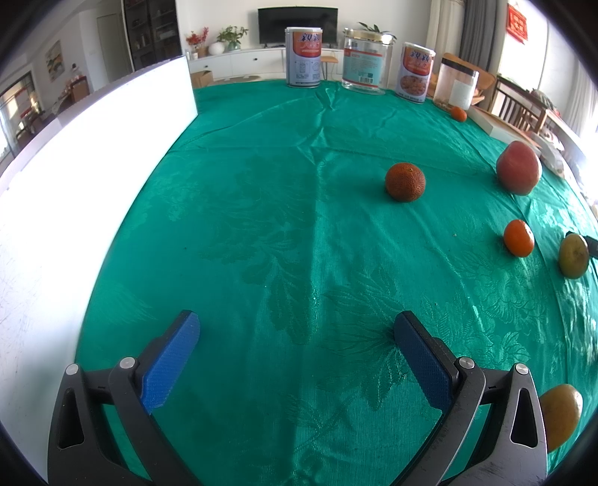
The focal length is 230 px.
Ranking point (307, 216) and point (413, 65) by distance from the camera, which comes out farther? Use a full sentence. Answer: Between point (307, 216) and point (413, 65), the object deeper in the scene is point (413, 65).
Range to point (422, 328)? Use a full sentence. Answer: The estimated depth of point (422, 328) from the camera is 84 mm.
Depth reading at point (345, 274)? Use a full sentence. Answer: The estimated depth of point (345, 274) from the camera is 125 mm.
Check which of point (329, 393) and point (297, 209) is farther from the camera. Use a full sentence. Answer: Of point (329, 393) and point (297, 209), the one farther from the camera is point (297, 209).
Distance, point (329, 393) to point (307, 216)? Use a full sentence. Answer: As the crow flies, point (329, 393) to point (307, 216) is 107 mm.
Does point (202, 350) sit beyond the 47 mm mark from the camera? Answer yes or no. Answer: Yes.
